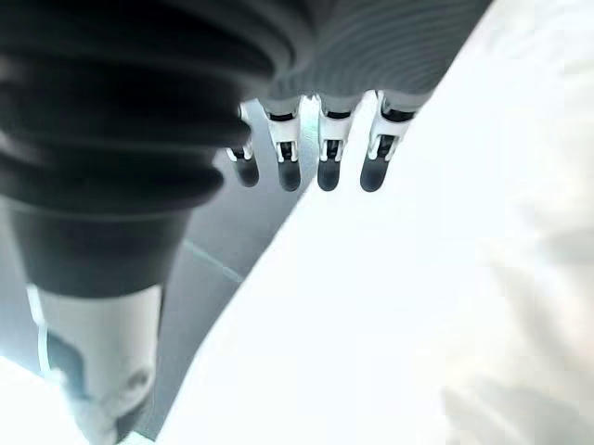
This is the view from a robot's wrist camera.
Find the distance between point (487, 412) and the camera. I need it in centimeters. approx. 18.5cm
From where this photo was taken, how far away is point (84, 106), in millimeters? approx. 48mm
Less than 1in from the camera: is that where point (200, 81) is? no
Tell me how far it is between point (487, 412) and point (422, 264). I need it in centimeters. approx. 12.8cm
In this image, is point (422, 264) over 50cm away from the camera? no
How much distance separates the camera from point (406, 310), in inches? approx. 10.5in
